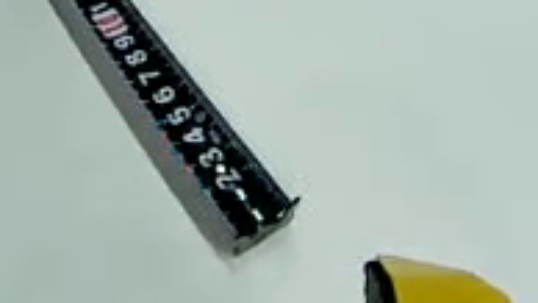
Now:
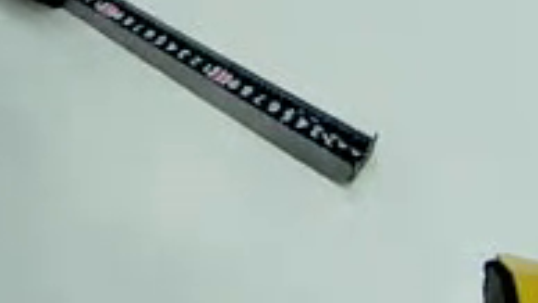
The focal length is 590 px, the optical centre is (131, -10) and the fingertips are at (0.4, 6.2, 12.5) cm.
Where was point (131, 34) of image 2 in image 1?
out of view
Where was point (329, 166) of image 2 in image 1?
[214, 218]
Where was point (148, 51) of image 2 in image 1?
out of view
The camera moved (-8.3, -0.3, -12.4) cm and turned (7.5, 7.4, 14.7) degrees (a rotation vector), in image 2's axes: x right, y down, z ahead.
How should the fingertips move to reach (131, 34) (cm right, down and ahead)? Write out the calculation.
Match in image 1: out of view, so can't triangulate
Depth by eye: about 38.7 cm
Right of the camera = (x - centre x) * depth / focal length = (131 - 131) * 38.7 / 590 = 0.0 cm
Down from the camera = (y - centre y) * depth / focal length = (34 - (-10)) * 38.7 / 590 = 2.9 cm
From the fingertips = (right, down, depth) - fingertips = (0.0, 2.9, 38.7) - (0.4, 6.2, 12.5) = (-0.4, -3.3, 26.2) cm
Between the fingers? no
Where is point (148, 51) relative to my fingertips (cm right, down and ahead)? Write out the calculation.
Match in image 1: out of view, so can't triangulate
Depth by eye: about 38.0 cm
Right of the camera = (x - centre x) * depth / focal length = (148 - 131) * 38.0 / 590 = 1.1 cm
Down from the camera = (y - centre y) * depth / focal length = (51 - (-10)) * 38.0 / 590 = 3.9 cm
From the fingertips = (right, down, depth) - fingertips = (1.1, 3.9, 38.0) - (0.4, 6.2, 12.5) = (0.7, -2.3, 25.5) cm
Between the fingers? no
